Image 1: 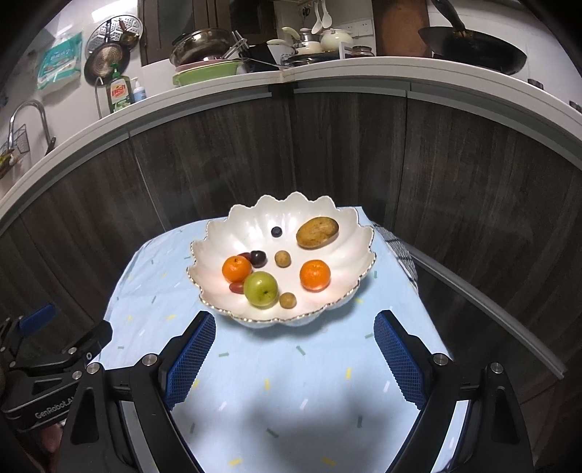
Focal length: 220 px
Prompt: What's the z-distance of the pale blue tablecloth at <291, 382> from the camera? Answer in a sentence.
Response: It's roughly 0.231 meters from the lens.

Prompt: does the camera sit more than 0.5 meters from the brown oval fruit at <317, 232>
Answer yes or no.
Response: No

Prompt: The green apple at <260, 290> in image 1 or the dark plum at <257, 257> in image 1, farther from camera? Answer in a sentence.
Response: The dark plum is the farther one.

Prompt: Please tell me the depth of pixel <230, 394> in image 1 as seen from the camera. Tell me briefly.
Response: 0.221 meters, roughly.

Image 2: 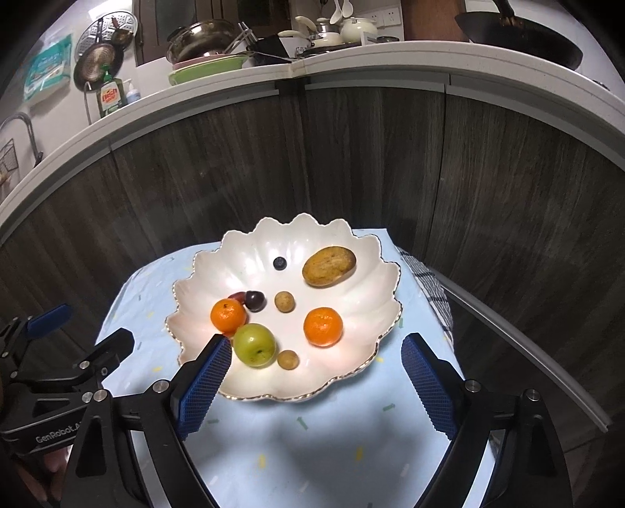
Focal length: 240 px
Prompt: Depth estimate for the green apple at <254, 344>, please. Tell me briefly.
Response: 0.238 meters.

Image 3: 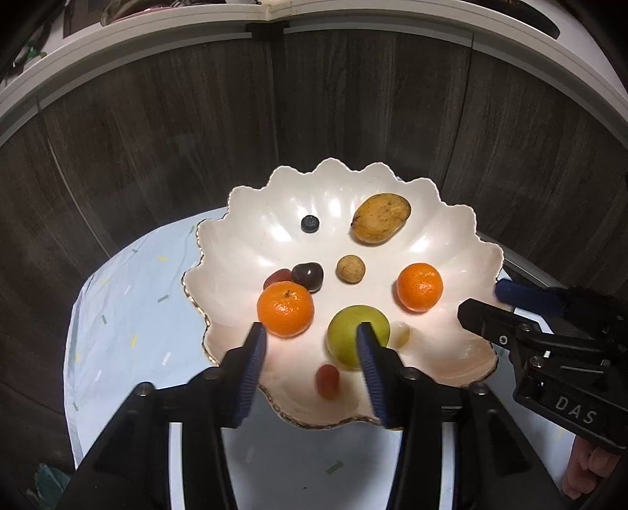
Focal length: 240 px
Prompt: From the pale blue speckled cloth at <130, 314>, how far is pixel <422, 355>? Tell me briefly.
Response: Roughly 0.302 meters in a straight line.

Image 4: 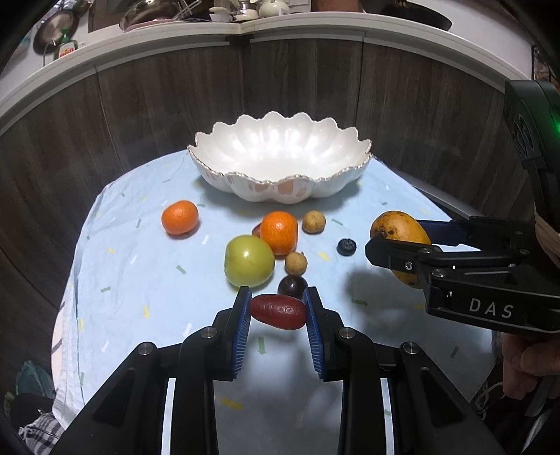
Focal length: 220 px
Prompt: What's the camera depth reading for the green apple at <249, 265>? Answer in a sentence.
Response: That's 0.175 meters.

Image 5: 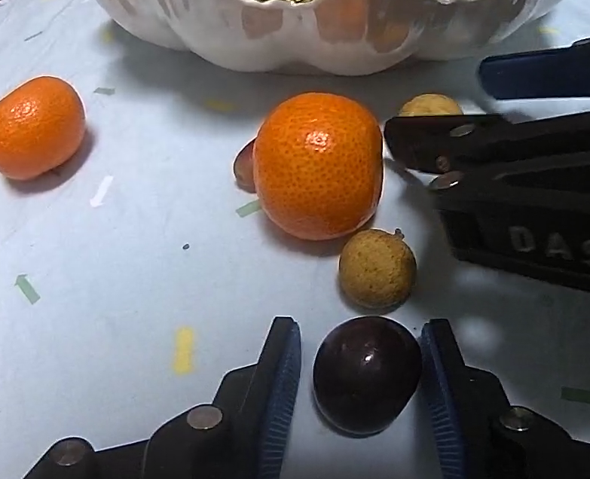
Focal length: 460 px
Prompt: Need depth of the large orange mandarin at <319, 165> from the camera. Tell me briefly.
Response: 0.123 meters or so.

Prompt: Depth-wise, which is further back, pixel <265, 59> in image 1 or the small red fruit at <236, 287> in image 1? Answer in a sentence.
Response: Pixel <265, 59> in image 1 is more distant.

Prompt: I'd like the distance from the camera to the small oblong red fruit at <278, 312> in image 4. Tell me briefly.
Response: Somewhere near 0.106 meters.

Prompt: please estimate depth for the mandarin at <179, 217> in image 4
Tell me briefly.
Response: Around 0.228 meters.

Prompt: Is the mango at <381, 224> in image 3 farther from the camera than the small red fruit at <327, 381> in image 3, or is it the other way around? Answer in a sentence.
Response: The more distant is the mango.

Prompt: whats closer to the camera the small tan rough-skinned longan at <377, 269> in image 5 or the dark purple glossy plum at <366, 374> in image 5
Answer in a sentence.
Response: The dark purple glossy plum is in front.

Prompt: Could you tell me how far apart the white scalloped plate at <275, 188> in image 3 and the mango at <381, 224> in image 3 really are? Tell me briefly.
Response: approx 0.126 meters

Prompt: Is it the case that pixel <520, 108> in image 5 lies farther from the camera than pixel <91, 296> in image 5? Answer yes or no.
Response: Yes

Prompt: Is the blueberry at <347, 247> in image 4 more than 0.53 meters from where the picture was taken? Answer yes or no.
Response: No

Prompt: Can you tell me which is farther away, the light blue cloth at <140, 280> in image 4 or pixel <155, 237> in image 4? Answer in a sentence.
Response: It would be pixel <155, 237> in image 4.

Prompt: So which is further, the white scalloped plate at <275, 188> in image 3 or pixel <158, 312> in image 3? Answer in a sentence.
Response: That's the white scalloped plate at <275, 188> in image 3.

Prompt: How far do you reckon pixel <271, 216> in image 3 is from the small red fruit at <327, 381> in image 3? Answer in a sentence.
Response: It comes to 0.184 meters.

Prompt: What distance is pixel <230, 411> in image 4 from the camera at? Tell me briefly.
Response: Depth: 0.118 meters.

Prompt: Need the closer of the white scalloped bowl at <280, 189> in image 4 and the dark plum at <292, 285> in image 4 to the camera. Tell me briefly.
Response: Looks like the dark plum.

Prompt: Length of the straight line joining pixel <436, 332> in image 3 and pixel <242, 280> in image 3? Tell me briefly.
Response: Approximately 0.189 meters.

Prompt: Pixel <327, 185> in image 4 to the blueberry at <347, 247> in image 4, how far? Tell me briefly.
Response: About 0.074 meters apart.

